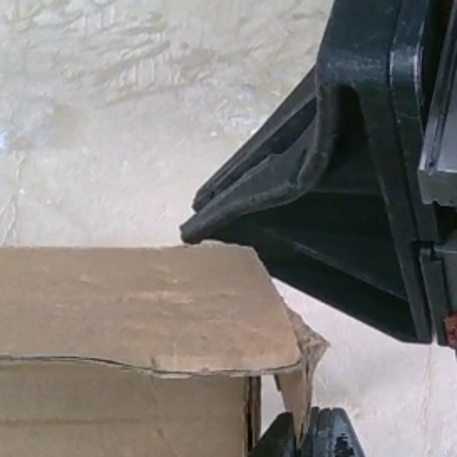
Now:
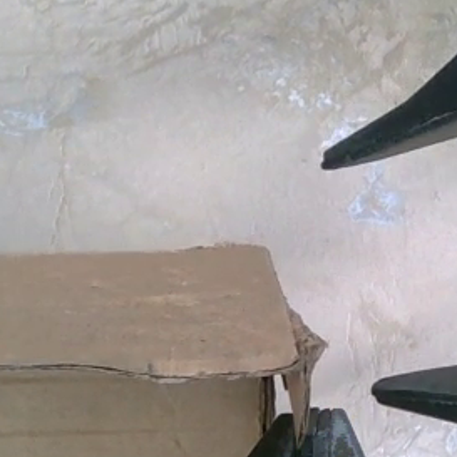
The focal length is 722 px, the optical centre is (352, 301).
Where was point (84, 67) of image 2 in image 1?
[54, 93]
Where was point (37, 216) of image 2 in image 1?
out of view
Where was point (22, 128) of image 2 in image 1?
out of view
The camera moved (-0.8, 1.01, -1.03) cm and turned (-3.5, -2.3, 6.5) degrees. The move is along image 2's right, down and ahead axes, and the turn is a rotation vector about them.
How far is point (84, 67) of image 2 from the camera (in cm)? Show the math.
Same point in image 1: (54, 93)
Lens distortion: small
Without the rotation = (54, 93) rotated by (3.5, 2.3, -6.5) degrees = (58, 82)
Disparity in x = 58 - 84 = -26 px
Pixels from centre = 58 - 352 = -294 px
Depth = (focal length * move right - pixels from centre * move ahead) / disparity = (722 * (-0.8) - (-294) * (-1.03)) / (-26) = (-577.6 - 302.82) / (-26) = -880.42 / (-26) = 33.9 cm
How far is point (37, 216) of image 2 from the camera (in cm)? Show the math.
Same point in image 1: out of view, so can't triangulate
Estimated depth ≈ 33.1 cm
